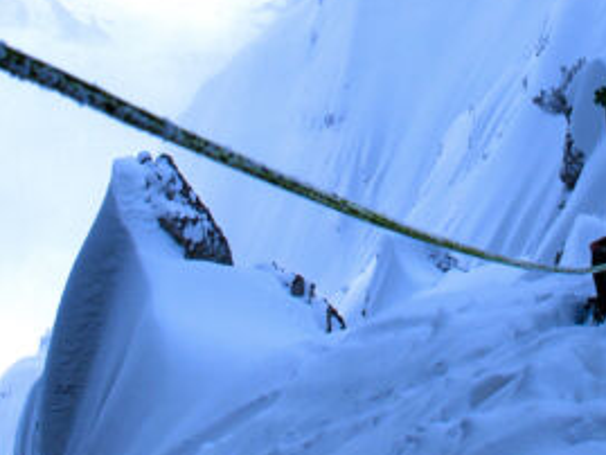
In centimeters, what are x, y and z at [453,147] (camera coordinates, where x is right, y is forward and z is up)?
(599, 3309, 315)

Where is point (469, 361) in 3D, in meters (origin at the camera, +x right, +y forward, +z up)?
(0.82, 4.18, -0.65)

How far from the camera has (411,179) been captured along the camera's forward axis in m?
38.7

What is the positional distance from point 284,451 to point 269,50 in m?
57.6

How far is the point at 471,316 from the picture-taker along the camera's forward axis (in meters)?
4.95

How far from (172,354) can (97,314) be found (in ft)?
6.47

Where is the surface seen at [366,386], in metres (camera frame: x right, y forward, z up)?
(0.36, 4.83, -0.86)

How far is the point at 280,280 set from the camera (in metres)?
9.63

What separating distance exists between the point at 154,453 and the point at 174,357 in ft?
2.86

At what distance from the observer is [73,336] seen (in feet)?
28.1

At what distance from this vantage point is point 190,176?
179 feet

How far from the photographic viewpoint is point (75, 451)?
7674 millimetres

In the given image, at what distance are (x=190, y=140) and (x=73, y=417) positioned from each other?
22.2 feet

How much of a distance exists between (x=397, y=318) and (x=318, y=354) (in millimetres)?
596

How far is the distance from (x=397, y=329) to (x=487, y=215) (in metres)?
17.5

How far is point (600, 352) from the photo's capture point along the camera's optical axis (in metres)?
3.21

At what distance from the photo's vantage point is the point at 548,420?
9.06ft

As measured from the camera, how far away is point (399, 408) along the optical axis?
4.00 m
